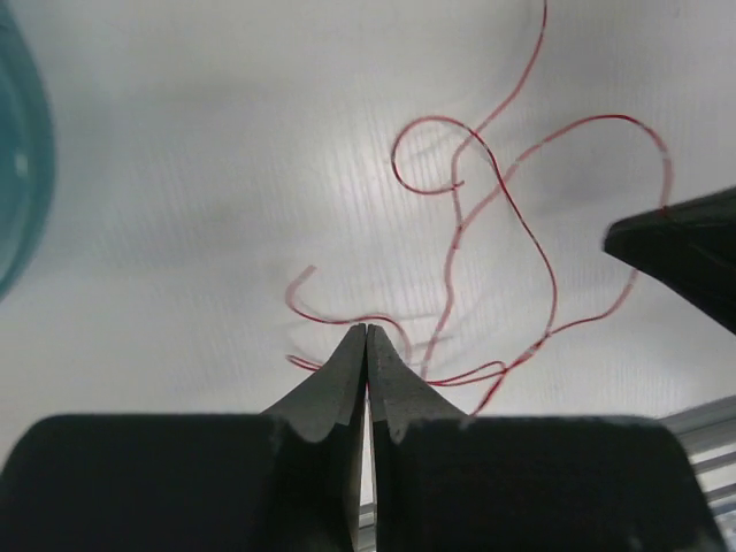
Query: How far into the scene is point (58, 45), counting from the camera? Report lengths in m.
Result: 0.209
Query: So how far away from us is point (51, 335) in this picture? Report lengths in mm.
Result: 244
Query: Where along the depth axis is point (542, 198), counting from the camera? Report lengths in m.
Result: 0.253
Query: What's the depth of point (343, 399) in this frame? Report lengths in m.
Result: 0.086
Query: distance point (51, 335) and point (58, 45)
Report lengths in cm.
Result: 14.3
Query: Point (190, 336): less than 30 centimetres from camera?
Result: Yes.
